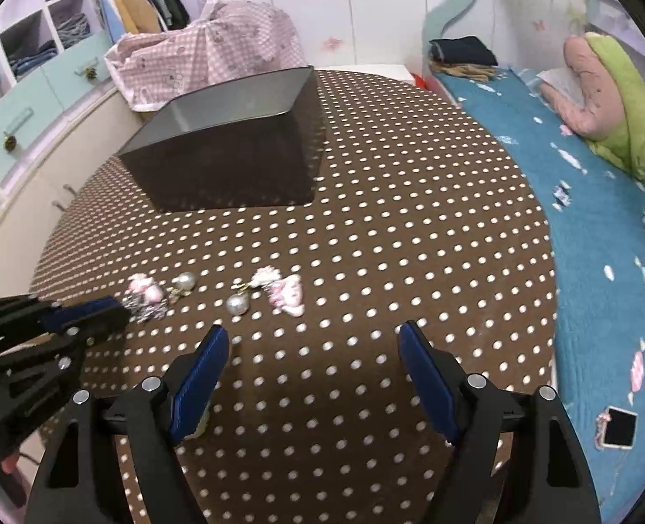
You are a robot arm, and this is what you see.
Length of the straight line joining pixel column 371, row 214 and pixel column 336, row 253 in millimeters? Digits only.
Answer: 36
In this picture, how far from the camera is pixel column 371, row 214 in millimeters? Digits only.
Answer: 166
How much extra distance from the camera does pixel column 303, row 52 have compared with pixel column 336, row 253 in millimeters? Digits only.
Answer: 993
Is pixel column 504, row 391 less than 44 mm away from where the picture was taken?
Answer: no
